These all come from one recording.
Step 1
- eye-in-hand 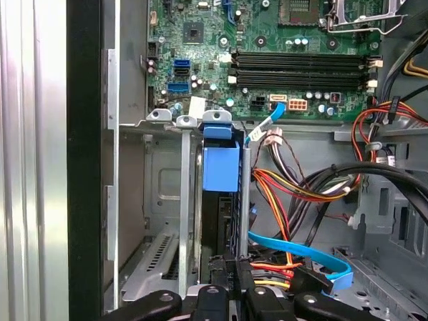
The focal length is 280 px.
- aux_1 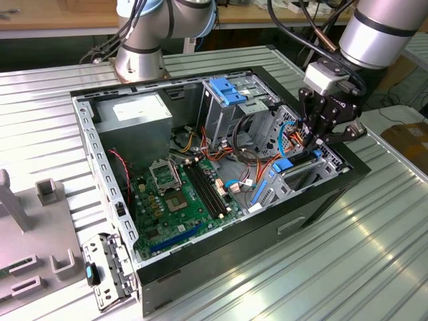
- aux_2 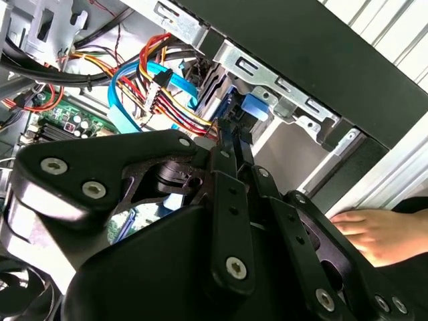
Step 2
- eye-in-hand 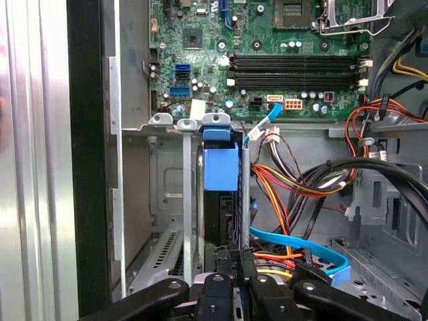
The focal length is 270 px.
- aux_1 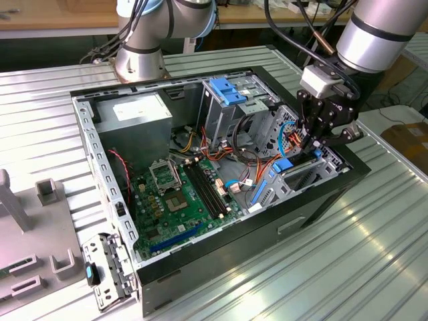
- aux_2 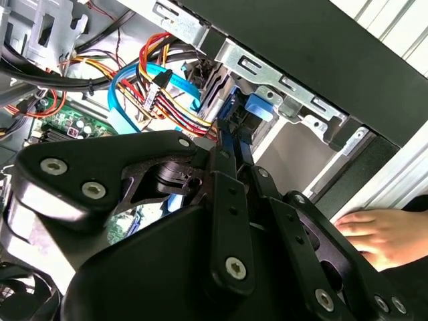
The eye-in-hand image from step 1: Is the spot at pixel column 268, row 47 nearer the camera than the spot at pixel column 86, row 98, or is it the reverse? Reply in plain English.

Of the spot at pixel column 268, row 47 and the spot at pixel column 86, row 98, the shallower in depth is the spot at pixel column 86, row 98.

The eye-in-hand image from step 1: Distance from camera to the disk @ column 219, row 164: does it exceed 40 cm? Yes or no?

no

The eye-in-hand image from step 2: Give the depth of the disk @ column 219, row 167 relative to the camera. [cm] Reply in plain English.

The camera's distance to the disk @ column 219, row 167 comes out to 16.5 cm.

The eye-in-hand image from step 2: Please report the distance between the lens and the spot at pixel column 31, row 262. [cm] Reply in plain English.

Seen from the camera, the spot at pixel column 31, row 262 lies at a depth of 33.5 cm.

